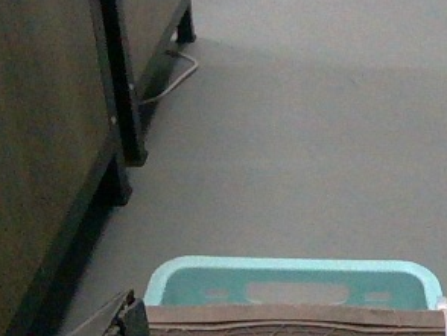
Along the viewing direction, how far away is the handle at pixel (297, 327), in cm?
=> 39.8 centimeters
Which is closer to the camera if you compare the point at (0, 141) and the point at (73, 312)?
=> the point at (0, 141)
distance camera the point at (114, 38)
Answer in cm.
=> 102.1 centimeters
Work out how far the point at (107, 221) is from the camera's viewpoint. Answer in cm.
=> 101.3 centimeters
